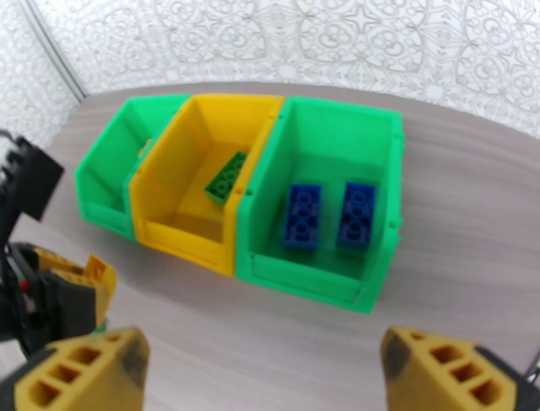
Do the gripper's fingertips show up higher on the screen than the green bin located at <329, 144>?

No.

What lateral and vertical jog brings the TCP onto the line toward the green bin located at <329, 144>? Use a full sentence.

The in-plane displacement between the gripper axis and the green bin located at <329, 144> amounts to 2.6 in right and 0.3 in up.

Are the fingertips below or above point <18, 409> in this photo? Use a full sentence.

In the photo, the fingertips are above point <18, 409>.

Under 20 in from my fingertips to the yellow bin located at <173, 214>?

Yes.

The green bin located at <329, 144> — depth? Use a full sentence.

In camera coordinates, the green bin located at <329, 144> has a depth of 12.0 in.

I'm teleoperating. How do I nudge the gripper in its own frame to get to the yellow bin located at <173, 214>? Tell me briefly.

Move 4.4 in left, 2.7 in down and 8.7 in forward.

